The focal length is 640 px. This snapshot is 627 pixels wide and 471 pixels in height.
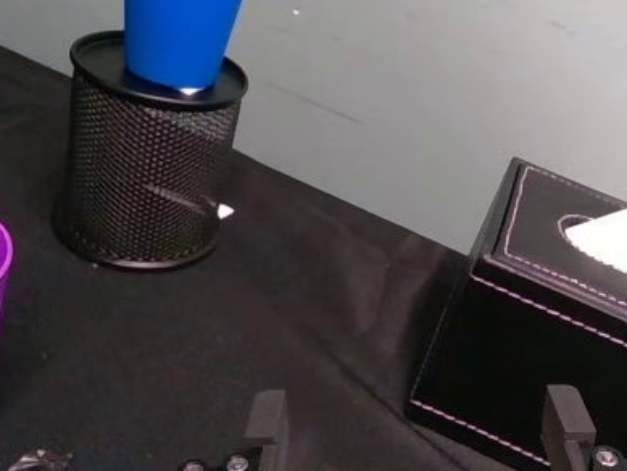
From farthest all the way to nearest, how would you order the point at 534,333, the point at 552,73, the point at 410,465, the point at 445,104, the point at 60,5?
the point at 60,5, the point at 445,104, the point at 552,73, the point at 410,465, the point at 534,333

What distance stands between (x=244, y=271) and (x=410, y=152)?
394 mm

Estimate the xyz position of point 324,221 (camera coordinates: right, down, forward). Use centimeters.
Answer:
(0.8, -0.9, 41.8)

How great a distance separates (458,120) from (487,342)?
1.461 feet

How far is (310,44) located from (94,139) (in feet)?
1.449

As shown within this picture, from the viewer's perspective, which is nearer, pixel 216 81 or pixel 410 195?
pixel 216 81

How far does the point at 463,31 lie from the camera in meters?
0.623

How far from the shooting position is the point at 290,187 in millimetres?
453

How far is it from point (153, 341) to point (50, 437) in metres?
0.063

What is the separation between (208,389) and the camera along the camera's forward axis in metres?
0.281

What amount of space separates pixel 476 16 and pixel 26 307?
49.6 cm

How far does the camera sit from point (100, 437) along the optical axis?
25.0cm

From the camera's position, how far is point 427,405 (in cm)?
29.0

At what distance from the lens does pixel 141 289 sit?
0.324m

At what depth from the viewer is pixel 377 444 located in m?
0.274

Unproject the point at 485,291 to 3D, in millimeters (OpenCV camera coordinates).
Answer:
(69, 22, 249)

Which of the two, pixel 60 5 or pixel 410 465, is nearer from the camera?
pixel 410 465

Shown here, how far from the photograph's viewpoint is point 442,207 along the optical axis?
71.6cm

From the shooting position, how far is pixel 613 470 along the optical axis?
132 mm

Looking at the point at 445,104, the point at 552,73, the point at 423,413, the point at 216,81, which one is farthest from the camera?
the point at 445,104

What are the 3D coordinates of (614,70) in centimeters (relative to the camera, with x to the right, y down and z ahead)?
(28.9, -15.9, 57.8)

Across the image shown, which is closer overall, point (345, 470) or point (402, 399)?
point (345, 470)

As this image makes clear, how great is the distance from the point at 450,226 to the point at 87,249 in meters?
0.475
